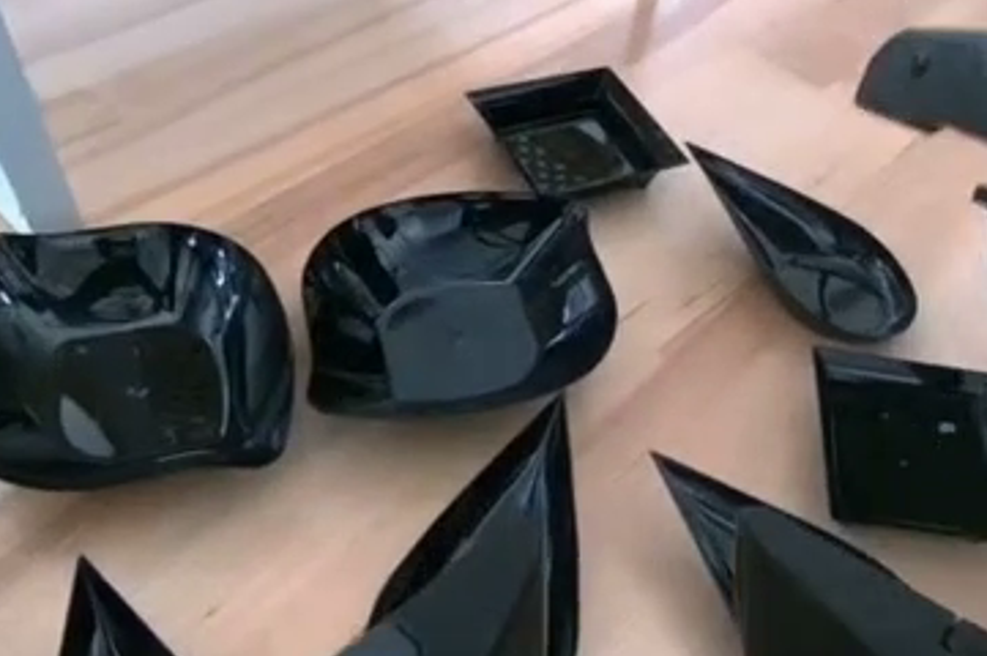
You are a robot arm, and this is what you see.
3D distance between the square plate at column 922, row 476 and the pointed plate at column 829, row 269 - 85 mm
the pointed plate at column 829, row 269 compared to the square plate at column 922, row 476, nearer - The square plate
